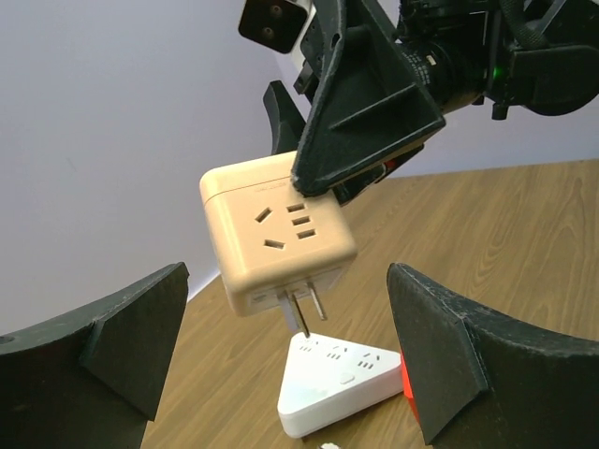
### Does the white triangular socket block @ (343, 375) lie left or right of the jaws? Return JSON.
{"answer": "right"}

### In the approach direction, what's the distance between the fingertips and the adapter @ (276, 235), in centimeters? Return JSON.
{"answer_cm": 1.3}

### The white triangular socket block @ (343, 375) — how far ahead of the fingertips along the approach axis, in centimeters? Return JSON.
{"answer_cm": 3.5}

